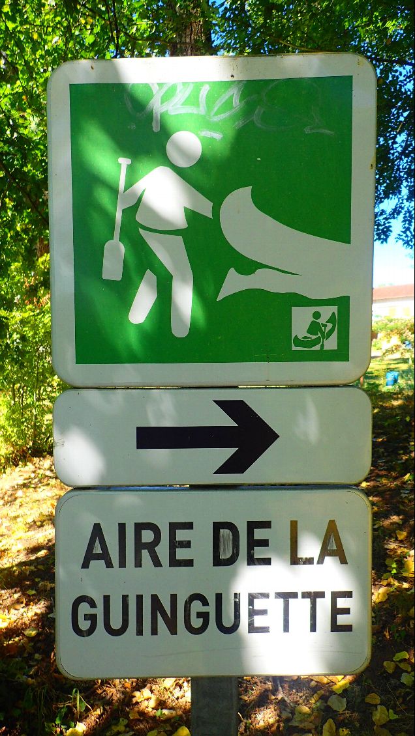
width across the green square sign at 211,219: 535 mm.
the white arrow sign at 213,435 tip-to-tip length: 491 mm.
